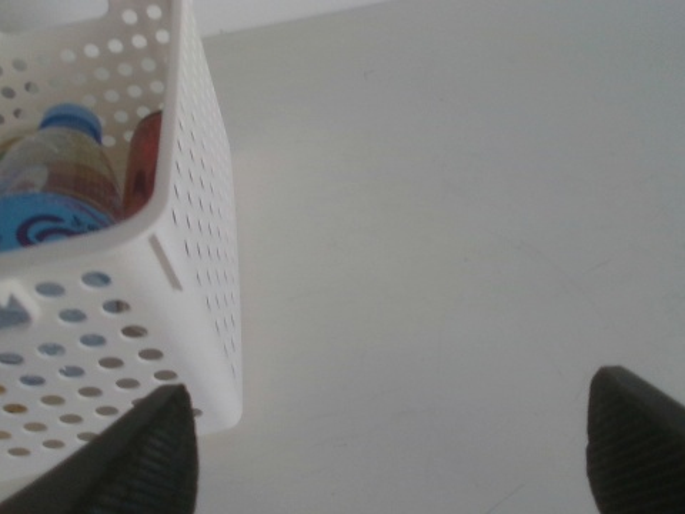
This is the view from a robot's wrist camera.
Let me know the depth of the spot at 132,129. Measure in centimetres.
46.3 cm
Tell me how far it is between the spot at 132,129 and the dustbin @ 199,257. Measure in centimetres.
23.5 cm
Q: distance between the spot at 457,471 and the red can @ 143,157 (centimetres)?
24.9 cm
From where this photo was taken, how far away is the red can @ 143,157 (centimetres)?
38.6 cm
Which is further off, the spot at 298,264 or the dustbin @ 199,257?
the spot at 298,264
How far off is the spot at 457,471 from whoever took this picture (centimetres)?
27.7 cm
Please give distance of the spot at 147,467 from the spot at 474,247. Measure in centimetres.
29.6 cm
